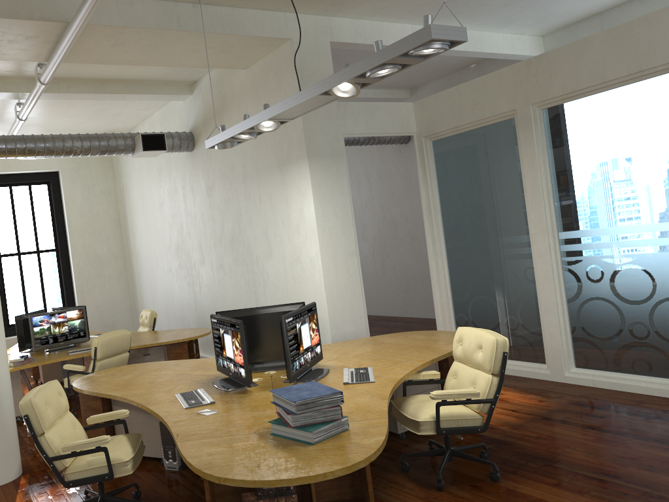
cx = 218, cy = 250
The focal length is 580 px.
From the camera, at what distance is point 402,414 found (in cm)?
431

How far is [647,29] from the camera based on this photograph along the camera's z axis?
16.6 ft

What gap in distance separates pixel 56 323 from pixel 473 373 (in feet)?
18.6

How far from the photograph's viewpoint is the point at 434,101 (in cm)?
716

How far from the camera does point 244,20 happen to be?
6340 mm

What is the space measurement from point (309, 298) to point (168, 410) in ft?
10.3

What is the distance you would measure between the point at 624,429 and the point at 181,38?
17.8 feet

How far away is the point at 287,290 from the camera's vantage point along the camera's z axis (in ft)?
23.9

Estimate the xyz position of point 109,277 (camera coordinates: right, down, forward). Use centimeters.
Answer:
(-237, 57, 1256)

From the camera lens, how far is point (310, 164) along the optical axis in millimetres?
6641

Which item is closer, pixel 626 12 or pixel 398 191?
pixel 626 12

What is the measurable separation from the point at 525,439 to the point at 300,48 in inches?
181

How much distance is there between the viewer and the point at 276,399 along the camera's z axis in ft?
11.3

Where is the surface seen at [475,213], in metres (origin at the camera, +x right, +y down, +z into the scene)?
(3.06, -0.45, 6.91)

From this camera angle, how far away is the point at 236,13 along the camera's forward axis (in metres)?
6.30

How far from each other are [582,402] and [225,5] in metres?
5.30

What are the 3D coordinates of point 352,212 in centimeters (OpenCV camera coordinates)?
(159, -46, 690)

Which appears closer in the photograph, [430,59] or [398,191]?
[430,59]

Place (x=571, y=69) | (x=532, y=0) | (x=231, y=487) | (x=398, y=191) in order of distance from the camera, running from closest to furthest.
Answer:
(x=231, y=487), (x=571, y=69), (x=532, y=0), (x=398, y=191)

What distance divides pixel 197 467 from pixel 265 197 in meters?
4.91

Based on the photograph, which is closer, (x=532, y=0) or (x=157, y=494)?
(x=157, y=494)

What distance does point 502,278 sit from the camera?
669 centimetres

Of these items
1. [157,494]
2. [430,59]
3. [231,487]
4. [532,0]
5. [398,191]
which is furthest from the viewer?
[398,191]
